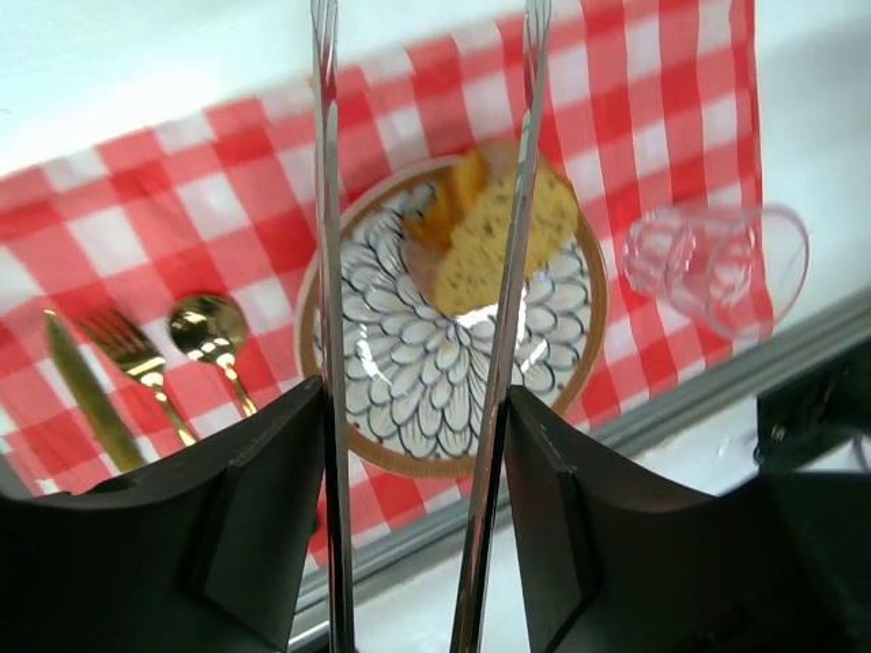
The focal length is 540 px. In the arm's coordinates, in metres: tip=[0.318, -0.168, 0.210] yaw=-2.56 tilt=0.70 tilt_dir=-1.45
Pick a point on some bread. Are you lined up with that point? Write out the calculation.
Bread: pixel (457, 278)
Going straight down, the gripper lands at: (324, 286)
Error right in the image ≈ 0.075 m
Error up in the image ≈ 0.003 m
Image right, in the arm's axes = (cos(yaw), sin(yaw)) = (cos(-2.56), sin(-2.56)) = (-0.836, -0.549)
Image up, in the arm's axes = (-sin(yaw), cos(yaw)) = (0.549, -0.836)
Move = error right · image right + error up · image up = 0.075 · (-0.836, -0.549) + 0.003 · (0.549, -0.836) = (-0.061, -0.044) m
New position = tip + move = (0.318, -0.168) + (-0.061, -0.044) = (0.257, -0.212) m
Distance to move = √((-0.061)² + (-0.044)²) = 0.075 m
Lined up (within 0.02 m)? 0.075 ≥ 0.02, so no
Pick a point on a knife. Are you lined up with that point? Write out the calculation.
Knife: pixel (116, 438)
Going straight down, the gripper lands at: (324, 286)
Error right in the image ≈ -0.121 m
Error up in the image ≈ -0.088 m
Image right, in the arm's axes = (cos(yaw), sin(yaw)) = (cos(-2.56), sin(-2.56)) = (-0.836, -0.549)
Image up, in the arm's axes = (-sin(yaw), cos(yaw)) = (0.549, -0.836)
Move = error right · image right + error up · image up = -0.121 · (-0.836, -0.549) + (-0.088) · (0.549, -0.836) = (0.053, 0.140) m
New position = tip + move = (0.318, -0.168) + (0.053, 0.140) = (0.371, -0.028) m
Distance to move = √(0.053² + 0.140²) = 0.150 m
Lined up (within 0.02 m)? 0.150 ≥ 0.02, so no
